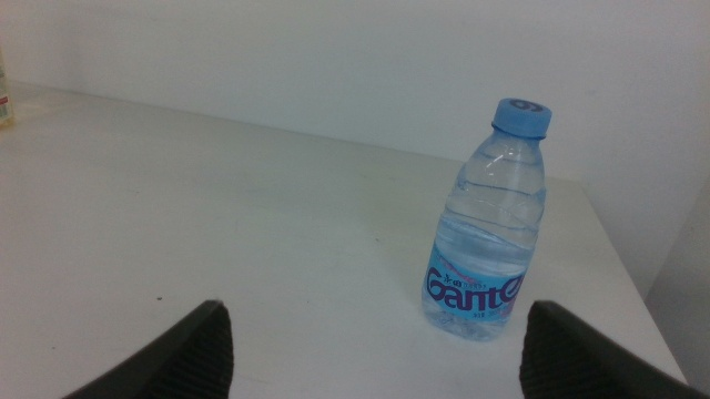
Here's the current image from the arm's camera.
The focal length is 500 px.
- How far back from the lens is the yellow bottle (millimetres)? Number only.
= 543
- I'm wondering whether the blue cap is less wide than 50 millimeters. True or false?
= true
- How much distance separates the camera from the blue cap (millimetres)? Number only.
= 289
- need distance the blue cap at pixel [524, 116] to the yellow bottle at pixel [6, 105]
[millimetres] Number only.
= 540
